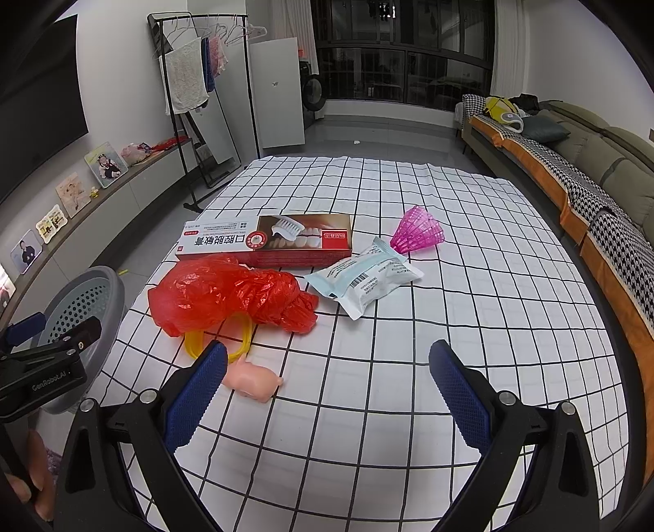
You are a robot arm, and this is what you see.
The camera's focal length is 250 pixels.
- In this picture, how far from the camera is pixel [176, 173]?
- 46.5 in
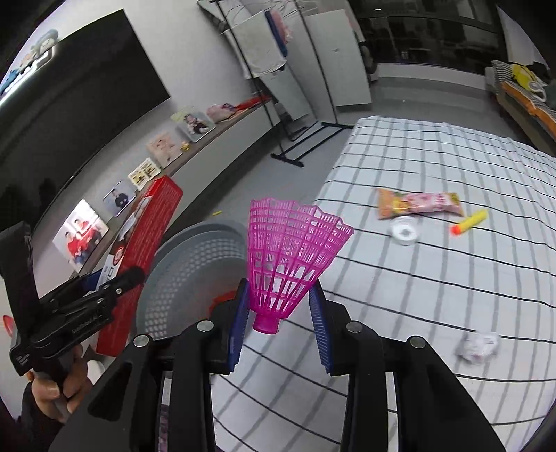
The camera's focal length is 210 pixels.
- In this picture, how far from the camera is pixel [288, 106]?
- 59.1 in
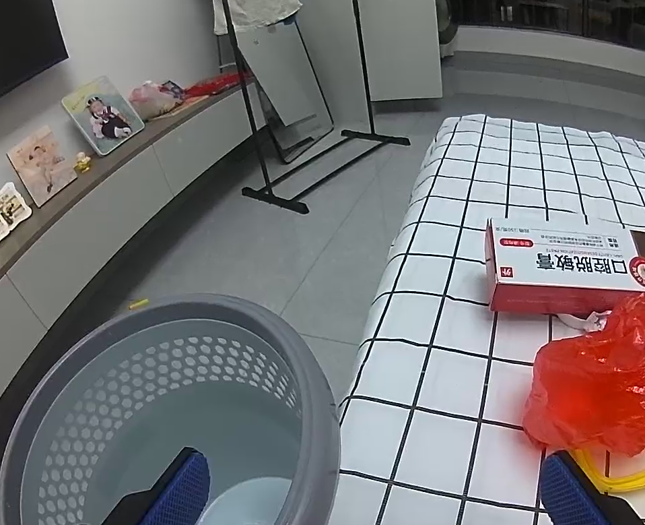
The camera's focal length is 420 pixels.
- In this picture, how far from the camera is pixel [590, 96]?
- 82.3 in
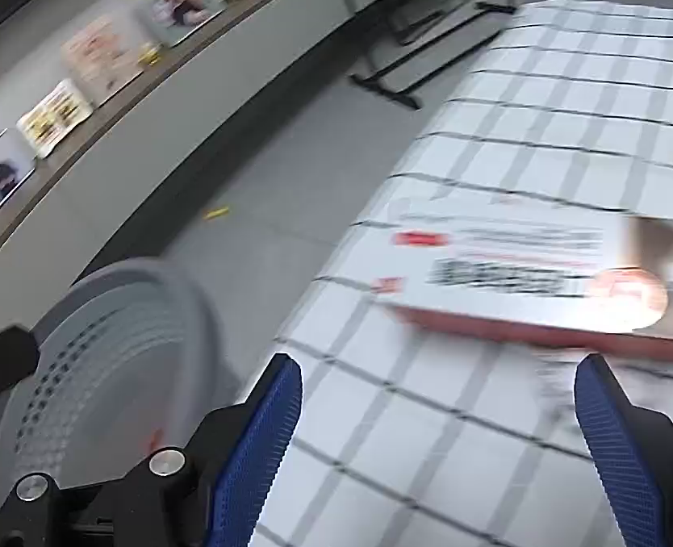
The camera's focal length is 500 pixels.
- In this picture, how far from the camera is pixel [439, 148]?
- 13.5 in
